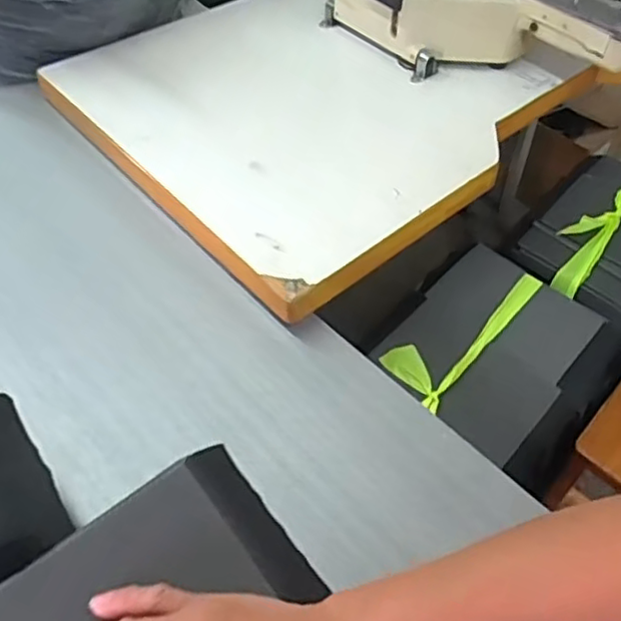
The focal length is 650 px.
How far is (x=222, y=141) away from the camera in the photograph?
2.809ft

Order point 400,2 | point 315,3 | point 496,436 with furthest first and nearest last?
1. point 315,3
2. point 400,2
3. point 496,436

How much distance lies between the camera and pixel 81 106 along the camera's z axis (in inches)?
35.86

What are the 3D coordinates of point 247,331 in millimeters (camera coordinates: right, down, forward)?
(-68, 21, 754)

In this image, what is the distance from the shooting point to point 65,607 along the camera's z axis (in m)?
0.432

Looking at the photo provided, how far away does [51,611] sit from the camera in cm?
43.1

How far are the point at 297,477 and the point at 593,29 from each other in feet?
2.224

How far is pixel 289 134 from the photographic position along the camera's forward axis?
0.895m

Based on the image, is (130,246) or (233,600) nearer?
(233,600)

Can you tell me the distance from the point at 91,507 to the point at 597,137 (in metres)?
1.542

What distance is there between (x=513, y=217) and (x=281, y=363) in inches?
47.47

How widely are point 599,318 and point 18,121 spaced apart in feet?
2.867

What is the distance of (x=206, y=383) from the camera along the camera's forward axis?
2.346 feet

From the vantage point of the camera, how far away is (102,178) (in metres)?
0.902

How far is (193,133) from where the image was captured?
2.843 ft

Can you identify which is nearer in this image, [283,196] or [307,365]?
[307,365]

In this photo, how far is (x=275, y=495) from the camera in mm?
642

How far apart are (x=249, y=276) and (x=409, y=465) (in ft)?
0.880

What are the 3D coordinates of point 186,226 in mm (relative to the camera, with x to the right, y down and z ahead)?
(-150, -105, 822)

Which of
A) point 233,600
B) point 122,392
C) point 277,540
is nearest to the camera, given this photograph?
point 233,600

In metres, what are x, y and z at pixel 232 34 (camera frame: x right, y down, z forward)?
(-0.123, -0.443, 1.035)

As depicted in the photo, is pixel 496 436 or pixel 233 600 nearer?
pixel 233 600

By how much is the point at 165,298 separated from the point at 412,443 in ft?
1.055
